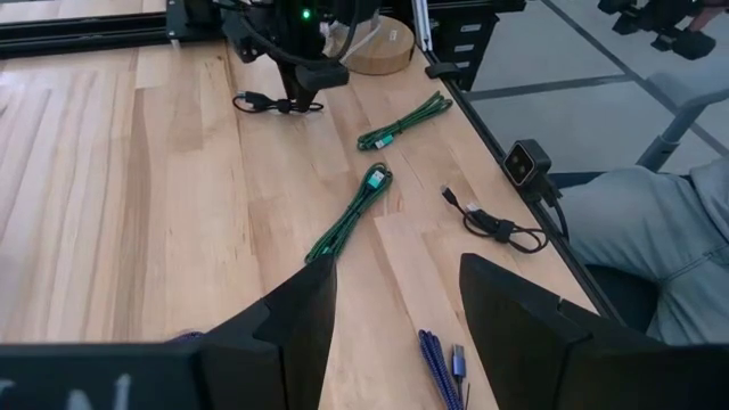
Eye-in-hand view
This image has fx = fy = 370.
Tell me the distance from the viewpoint to pixel 210,59. I need it in millimetres. Tell me briefly.
=> Maybe 599 millimetres.
Which is the more distant of pixel 190,195 and pixel 359,335? Answer in a sentence.
=> It would be pixel 190,195.
Which is closer to the camera if you compare pixel 309,29 and pixel 153,330? Tell me briefly.
=> Pixel 153,330, I think.
Pixel 333,132 or pixel 352,256: which one is farther away from the camera? Tell me briefly.
=> Looks like pixel 333,132.
Estimate how far pixel 210,59 lies from pixel 352,256 in the physical scene. I need it in millimetres. Tell me briefly.
=> Close to 429 millimetres.
In three-dimensional space, how far apart are pixel 190,195 and pixel 153,330 in millimetres? Tell me briefly.
=> Straight line: 162 millimetres.
